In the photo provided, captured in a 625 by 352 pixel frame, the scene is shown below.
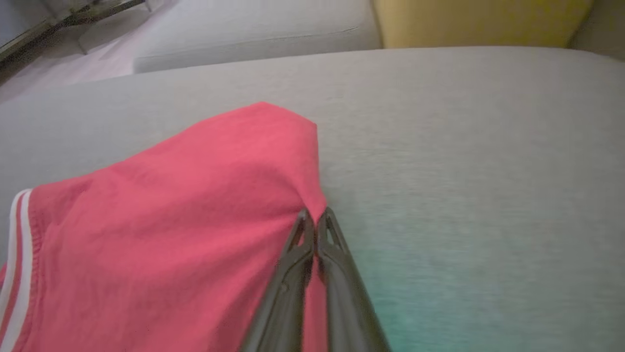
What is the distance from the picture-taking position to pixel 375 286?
0.133 m

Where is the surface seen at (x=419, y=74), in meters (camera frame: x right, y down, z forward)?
(0.120, -0.136, 0.267)

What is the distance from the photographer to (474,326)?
11.4cm

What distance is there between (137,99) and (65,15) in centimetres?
289.5

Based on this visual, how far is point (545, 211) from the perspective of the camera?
5.87 inches

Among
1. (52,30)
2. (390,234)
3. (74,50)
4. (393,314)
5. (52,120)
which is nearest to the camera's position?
(393,314)

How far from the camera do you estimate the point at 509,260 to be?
132mm

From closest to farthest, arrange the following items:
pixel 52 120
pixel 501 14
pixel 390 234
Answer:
pixel 390 234 → pixel 52 120 → pixel 501 14

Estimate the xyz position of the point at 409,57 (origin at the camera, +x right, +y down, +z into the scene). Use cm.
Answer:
(12.1, -17.3, 29.7)

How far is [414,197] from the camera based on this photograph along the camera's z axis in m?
0.166

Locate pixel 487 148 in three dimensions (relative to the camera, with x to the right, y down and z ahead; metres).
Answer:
(0.137, -0.037, 0.186)

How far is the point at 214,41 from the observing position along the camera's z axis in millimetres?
481

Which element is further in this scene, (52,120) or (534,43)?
(534,43)

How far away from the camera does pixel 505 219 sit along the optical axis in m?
0.150

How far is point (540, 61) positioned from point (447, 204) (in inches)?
10.61

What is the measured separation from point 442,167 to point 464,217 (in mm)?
43

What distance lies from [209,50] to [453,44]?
1.503 ft

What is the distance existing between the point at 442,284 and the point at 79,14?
3372 millimetres

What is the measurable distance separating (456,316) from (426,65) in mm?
275

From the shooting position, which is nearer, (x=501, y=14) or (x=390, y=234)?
(x=390, y=234)

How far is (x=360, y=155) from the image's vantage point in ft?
0.639

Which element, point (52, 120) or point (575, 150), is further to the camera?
point (52, 120)

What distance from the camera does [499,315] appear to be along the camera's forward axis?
0.115 metres
